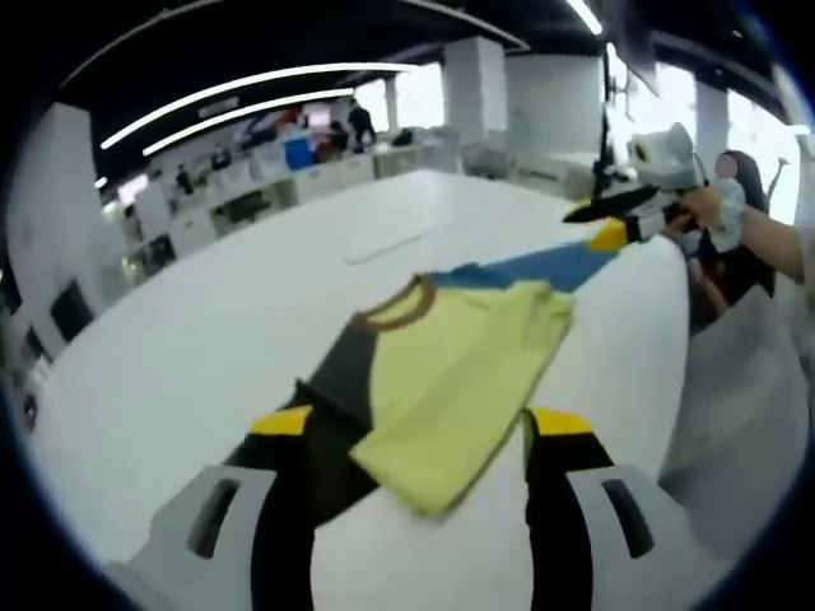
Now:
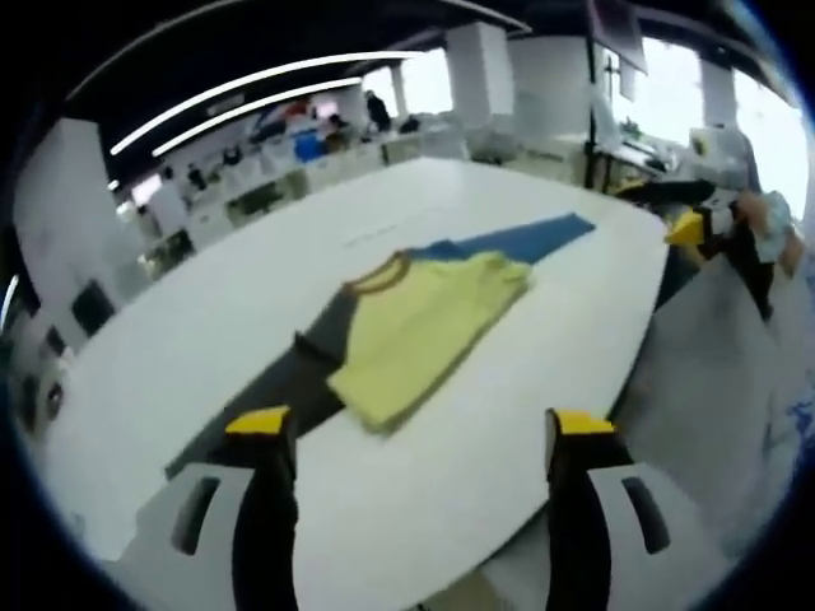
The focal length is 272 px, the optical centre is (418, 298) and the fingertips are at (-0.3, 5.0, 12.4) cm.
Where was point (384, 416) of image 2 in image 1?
[432, 499]
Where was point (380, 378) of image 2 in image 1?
[422, 449]
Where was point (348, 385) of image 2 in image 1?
[381, 459]
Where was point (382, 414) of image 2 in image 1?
[429, 495]
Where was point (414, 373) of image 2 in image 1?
[466, 439]
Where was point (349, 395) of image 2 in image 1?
[385, 473]
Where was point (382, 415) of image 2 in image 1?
[429, 496]
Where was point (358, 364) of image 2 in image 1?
[390, 430]
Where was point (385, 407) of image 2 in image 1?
[432, 487]
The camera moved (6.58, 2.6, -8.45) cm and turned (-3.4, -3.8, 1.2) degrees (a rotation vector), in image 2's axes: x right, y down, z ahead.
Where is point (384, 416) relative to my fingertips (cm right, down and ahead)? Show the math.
In image 1: (432, 499)
Lens distortion: too large to triangulate
Estimated depth: about 26.1 cm
Right of the camera: about -3.6 cm
Down from the camera: about 12.2 cm
Offset = (right, down, depth) - fingertips = (-3.6, 12.2, 26.1) - (-0.3, 5.0, 12.4) = (-3.3, 7.2, 13.7) cm
Between the fingers? no
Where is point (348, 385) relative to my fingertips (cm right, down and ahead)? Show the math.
In image 1: (381, 459)
Lens distortion: large, but it mostly cancels out here
With the camera's turn undone = (381, 459) rotated by (3.4, 3.8, -1.2) degrees = (403, 438)
Shift in x = 403 - 348 = 55 px
Pixels from centre = 403 - 418 = -15 px
Depth = (focal length * move right - pixels from centre * move ahead) / shift = (272 * 6.58 - (-15) * (-8.45)) / 55 = (1789.76 - 126.75) / 55 = 1663.01 / 55 = 30.2 cm
Right of the camera: about -8.3 cm
Down from the camera: about 10.2 cm
Offset = (right, down, depth) - fingertips = (-8.3, 10.2, 30.2) - (-0.3, 5.0, 12.4) = (-8.0, 5.2, 17.8) cm
Between the fingers? no
